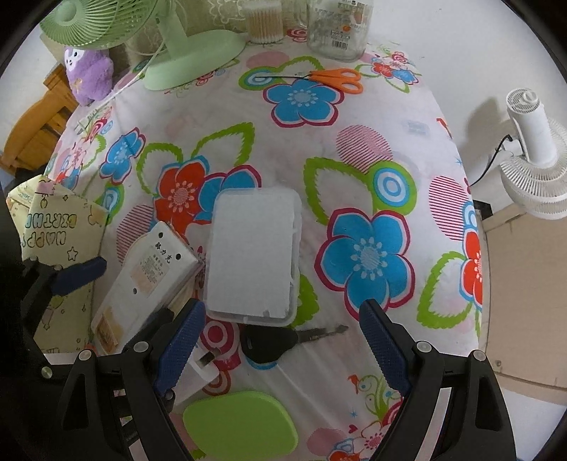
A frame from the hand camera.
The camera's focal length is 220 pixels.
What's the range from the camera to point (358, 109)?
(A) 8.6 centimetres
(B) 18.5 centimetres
(B)
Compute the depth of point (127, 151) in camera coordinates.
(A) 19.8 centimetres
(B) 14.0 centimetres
(A)
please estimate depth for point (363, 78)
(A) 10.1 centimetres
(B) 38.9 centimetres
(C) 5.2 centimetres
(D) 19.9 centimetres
(D)
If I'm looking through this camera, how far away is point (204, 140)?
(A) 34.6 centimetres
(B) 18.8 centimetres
(B)
